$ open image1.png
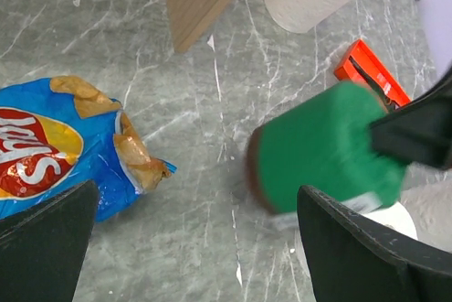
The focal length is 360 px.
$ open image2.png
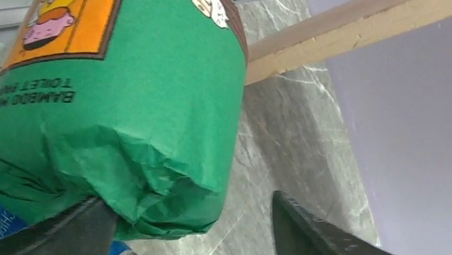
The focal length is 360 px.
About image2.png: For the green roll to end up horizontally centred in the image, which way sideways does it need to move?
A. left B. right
B
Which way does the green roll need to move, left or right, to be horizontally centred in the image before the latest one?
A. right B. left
B
